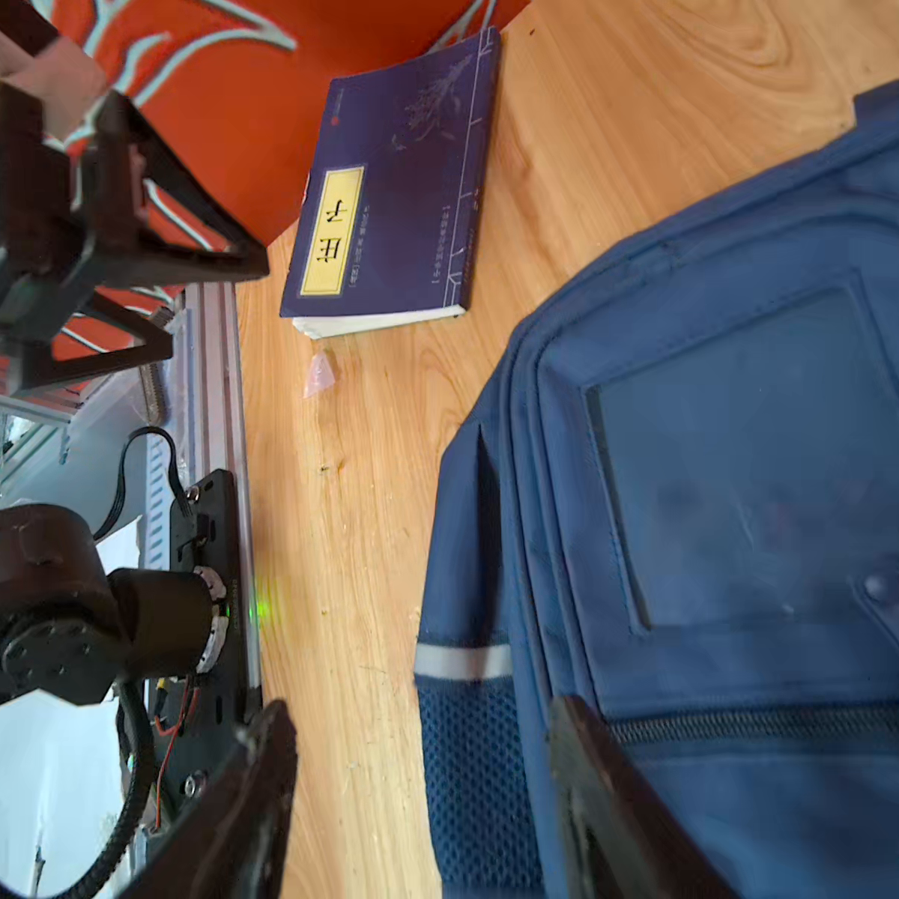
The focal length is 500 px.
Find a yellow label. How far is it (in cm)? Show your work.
Pixel: (329, 251)
Endpoints: (319, 295), (346, 167)
Span in pixels = √((346 − 319)² + (295 − 167)²) = 131 px
True span ≈ 9.2 cm
Depth = focal length × true span / span in pixels = 500 × 9.2 / 131 = 35.1 cm
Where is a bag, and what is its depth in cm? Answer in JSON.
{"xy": [798, 494], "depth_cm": 14.5}
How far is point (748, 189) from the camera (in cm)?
17.4
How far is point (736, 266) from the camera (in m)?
0.16
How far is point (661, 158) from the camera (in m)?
0.25
